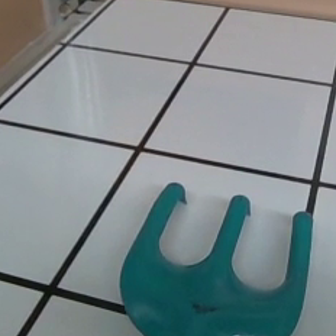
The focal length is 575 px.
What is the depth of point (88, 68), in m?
0.40
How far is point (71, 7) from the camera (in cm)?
53.7
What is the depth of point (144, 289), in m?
0.22
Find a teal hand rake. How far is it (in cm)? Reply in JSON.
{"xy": [214, 284], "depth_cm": 22.1}
